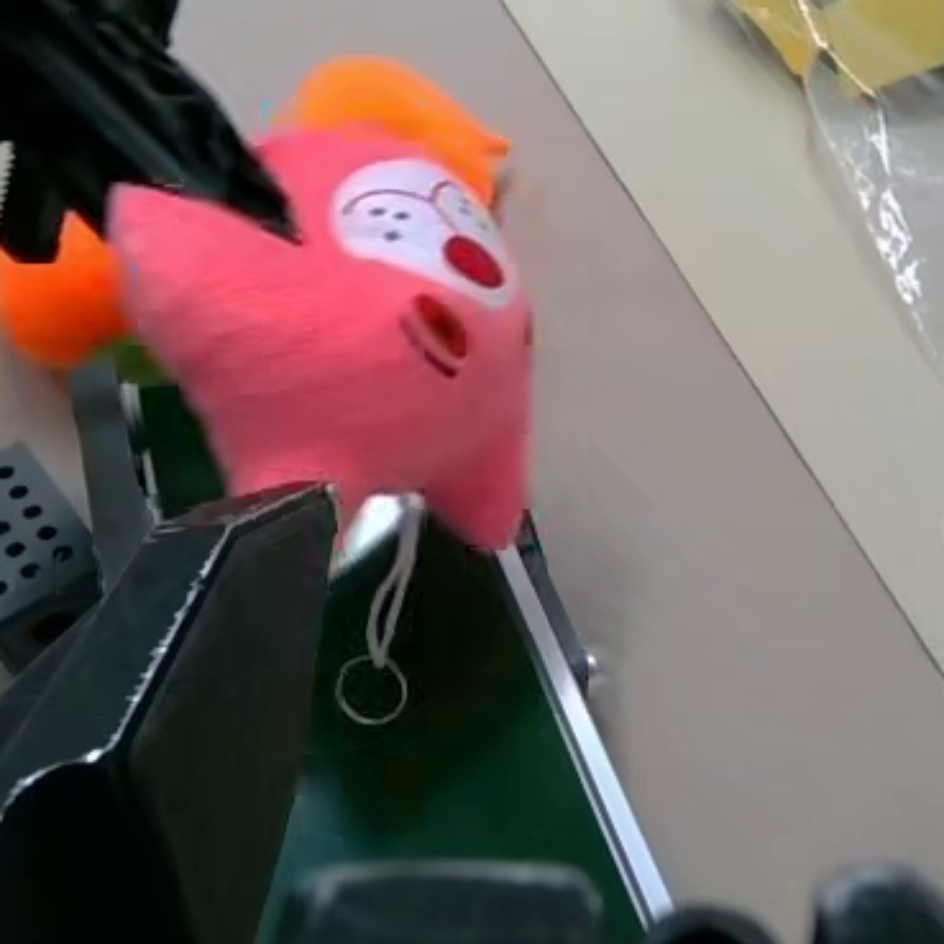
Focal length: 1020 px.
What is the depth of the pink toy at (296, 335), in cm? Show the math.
Real size ≈ 7.5 cm
Edge pixels: (137, 329), (531, 344)
Apparent size = √((531 − 137)² + (344 − 329)²) = 394 px
Distance from the camera = focal length × real size / apparent size = 1020 × 7.5 / 394 = 19.4 cm
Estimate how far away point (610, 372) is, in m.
0.404
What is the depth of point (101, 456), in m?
0.269
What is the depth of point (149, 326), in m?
0.174
